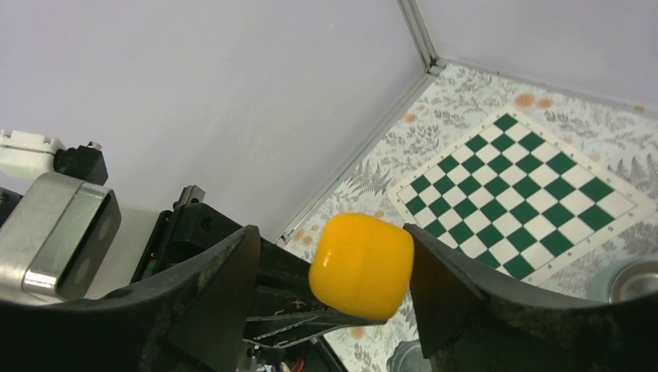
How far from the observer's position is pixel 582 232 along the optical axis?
55.0 centimetres

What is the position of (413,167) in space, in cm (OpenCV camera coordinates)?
(18.9, -5.2, 78.4)

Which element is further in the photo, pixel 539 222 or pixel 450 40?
pixel 450 40

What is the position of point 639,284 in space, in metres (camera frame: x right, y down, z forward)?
(0.429, 0.133, 0.463)

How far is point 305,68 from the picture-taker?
2.490ft

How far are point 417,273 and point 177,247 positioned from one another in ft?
0.384

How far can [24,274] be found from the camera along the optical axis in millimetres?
108

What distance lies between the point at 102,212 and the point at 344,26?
749 mm

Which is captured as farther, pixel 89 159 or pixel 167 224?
pixel 167 224

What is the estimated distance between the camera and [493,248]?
60.8cm

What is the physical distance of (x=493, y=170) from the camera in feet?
2.237

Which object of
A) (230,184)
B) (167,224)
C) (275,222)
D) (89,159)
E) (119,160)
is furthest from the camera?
(275,222)

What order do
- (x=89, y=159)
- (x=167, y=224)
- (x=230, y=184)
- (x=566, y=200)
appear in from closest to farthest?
(x=89, y=159), (x=167, y=224), (x=566, y=200), (x=230, y=184)

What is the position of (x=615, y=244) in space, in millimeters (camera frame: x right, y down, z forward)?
(446, 86, 521)

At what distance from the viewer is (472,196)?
676 mm

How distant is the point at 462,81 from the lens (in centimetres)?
83.4

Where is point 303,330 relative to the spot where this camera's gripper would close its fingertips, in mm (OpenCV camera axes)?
(-17, 72, 64)

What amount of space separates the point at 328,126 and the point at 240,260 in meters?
0.785

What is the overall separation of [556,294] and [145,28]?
2.204ft

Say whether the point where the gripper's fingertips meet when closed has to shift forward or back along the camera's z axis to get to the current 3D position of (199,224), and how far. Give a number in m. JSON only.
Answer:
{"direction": "forward", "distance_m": 0.019}

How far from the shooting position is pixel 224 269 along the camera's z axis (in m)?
0.102

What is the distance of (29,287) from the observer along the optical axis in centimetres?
10.8

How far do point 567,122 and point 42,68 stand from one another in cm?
92.1

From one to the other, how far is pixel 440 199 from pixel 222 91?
0.504 meters

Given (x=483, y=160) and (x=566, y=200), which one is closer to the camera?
(x=566, y=200)

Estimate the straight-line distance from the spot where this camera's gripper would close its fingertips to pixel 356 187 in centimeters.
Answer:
69.5

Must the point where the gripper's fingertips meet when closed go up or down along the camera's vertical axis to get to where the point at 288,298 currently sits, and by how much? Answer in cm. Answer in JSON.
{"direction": "down", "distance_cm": 4.0}
